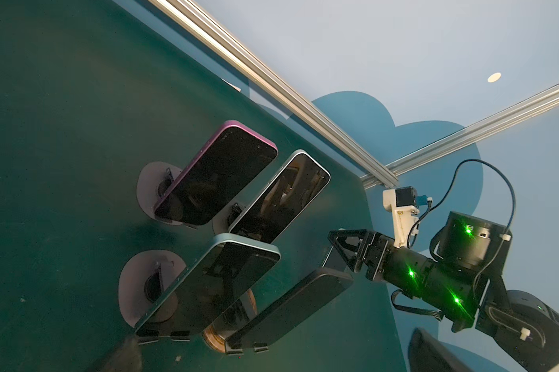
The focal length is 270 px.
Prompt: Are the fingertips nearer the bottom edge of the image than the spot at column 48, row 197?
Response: Yes.

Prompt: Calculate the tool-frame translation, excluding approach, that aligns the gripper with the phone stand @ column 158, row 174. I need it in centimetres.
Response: It's 14.9 cm to the left and 5.1 cm down in the gripper's frame.

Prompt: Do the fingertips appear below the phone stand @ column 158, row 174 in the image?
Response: Yes.

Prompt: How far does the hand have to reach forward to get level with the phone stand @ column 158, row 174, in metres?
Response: About 0.267 m along the axis.

